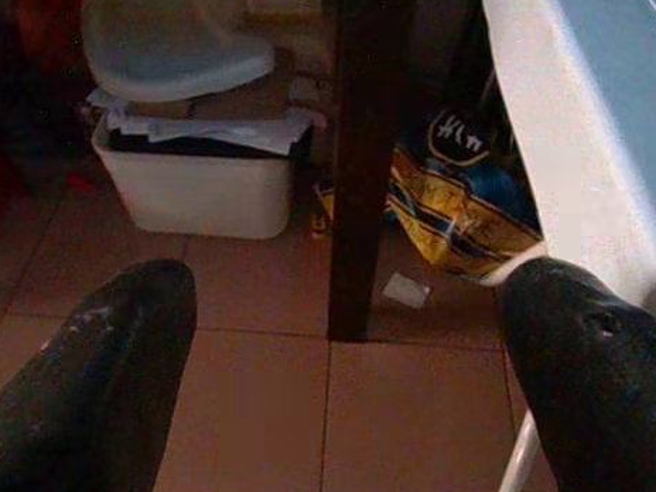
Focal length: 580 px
<question>Quick one: depth of the yellow bag at column 458, row 202?
(a) 71.9 in (b) 15.1 in (c) 32.9 in (d) 156.9 in</question>
<answer>c</answer>
<question>Quick one: depth of the spot at pixel column 133, row 133?
(a) 52.2 in (b) 34.2 in</question>
<answer>b</answer>
<question>Quick one: depth of the spot at pixel column 267, row 243?
(a) 9.0 in (b) 4.3 in (c) 40.0 in (d) 19.0 in</question>
<answer>c</answer>
